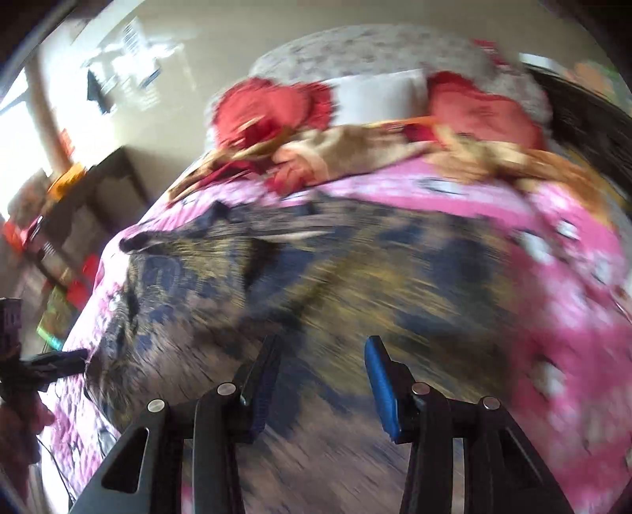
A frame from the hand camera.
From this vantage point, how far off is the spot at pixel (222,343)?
The camera is 19.9 centimetres from the spot at pixel (222,343).
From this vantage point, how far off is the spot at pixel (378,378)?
The camera is 8.7 centimetres from the spot at pixel (378,378).
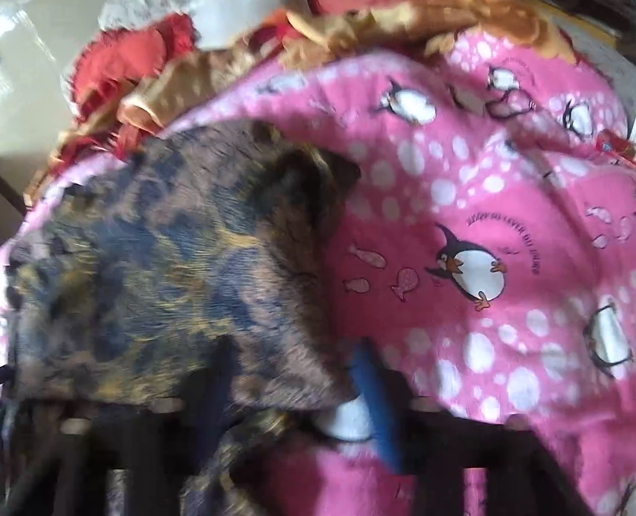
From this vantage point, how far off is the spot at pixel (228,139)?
The camera is 19.9 centimetres from the spot at pixel (228,139).
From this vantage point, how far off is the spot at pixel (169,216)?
The camera is 19.6 centimetres from the spot at pixel (169,216).
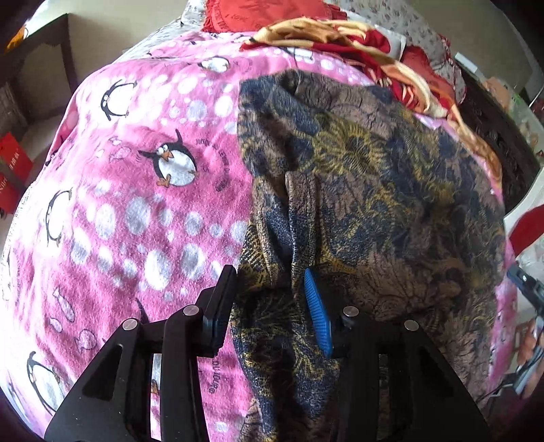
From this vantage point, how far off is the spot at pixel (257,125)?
The camera is 14.2 centimetres from the spot at pixel (257,125).
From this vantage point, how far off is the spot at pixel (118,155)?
The camera is 12.7 centimetres from the spot at pixel (118,155).
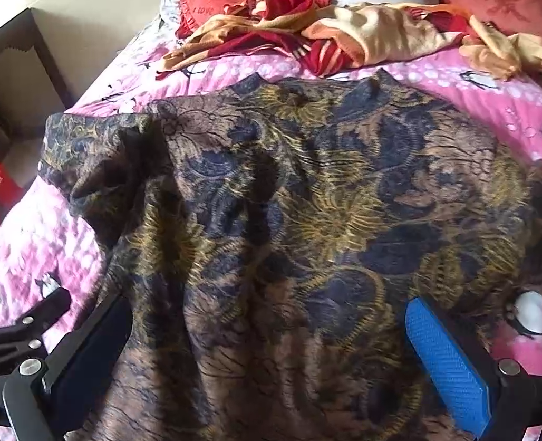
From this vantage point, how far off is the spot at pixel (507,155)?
The camera is 22.9 centimetres from the spot at pixel (507,155).
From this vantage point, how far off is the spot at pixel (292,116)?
The camera is 31.3 centimetres from the spot at pixel (292,116).
